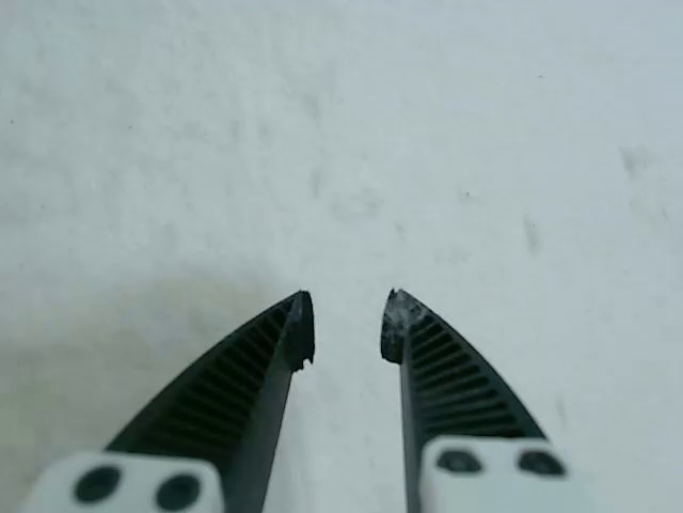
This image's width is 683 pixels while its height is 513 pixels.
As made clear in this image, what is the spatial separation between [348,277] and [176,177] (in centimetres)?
7.4

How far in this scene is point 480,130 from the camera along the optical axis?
232 mm

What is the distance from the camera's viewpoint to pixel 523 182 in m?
0.233

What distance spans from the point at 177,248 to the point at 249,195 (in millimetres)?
34

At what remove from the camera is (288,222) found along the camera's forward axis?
7.38 inches

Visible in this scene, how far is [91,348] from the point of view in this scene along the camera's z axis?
0.512ft

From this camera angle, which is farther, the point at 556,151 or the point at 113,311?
the point at 556,151

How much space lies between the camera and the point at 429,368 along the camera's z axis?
0.107m

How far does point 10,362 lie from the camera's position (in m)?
0.147

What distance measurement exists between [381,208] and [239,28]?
0.096 metres

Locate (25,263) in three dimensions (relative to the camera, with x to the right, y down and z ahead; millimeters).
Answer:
(-106, 2, 156)

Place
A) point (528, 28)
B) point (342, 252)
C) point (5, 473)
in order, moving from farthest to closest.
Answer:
point (528, 28) → point (342, 252) → point (5, 473)

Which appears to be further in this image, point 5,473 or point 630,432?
point 630,432

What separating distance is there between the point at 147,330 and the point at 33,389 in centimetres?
3.6

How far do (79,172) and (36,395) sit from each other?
7.5 centimetres

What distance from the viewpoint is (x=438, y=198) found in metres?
0.212

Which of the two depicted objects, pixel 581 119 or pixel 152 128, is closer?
pixel 152 128

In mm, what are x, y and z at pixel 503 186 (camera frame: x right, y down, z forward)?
(71, -33, 227)

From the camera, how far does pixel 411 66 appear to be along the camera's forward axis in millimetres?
227

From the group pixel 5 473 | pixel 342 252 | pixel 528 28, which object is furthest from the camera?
pixel 528 28

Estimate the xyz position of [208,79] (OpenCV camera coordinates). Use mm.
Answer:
(-58, -71, 193)

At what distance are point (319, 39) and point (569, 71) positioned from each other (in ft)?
0.468

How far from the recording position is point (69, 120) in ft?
0.563
